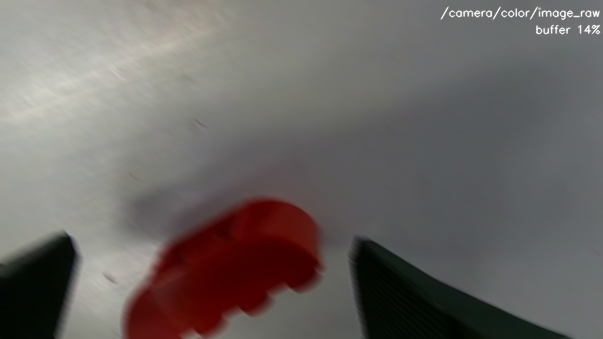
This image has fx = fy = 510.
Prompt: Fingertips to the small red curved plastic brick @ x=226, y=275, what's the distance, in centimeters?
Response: 1.2cm

